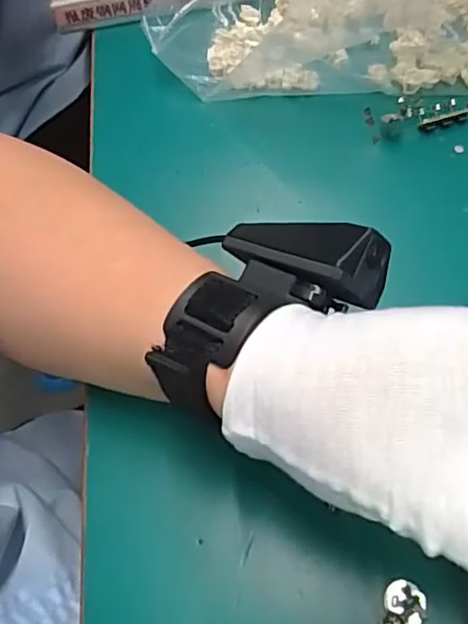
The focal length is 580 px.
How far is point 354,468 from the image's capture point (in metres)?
0.163

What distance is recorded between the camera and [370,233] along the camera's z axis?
0.721ft

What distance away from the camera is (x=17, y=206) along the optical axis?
26.9 centimetres

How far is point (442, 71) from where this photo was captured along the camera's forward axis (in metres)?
0.351

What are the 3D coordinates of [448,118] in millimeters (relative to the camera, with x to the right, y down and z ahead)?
(135, -121, 340)

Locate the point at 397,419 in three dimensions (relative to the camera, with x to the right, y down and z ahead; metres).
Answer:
(0.045, 0.028, 0.160)

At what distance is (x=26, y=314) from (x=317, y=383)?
0.479 ft

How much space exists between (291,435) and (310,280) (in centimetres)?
6.9

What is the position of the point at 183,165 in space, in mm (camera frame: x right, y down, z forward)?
(-38, -118, 452)

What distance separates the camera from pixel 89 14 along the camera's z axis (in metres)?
0.415

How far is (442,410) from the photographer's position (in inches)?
6.19

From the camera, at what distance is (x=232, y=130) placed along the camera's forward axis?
0.410 meters

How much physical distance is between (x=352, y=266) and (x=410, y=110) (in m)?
0.177

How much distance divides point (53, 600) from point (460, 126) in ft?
1.088

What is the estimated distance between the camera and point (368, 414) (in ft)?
0.534

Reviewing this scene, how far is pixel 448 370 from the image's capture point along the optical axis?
15.9 cm
